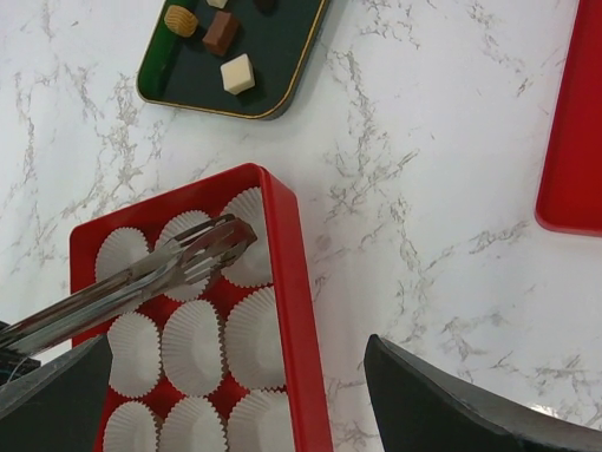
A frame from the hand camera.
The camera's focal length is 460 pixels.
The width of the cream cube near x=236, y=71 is 2.7 cm.
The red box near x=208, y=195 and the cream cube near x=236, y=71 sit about 12.3 cm from each other.
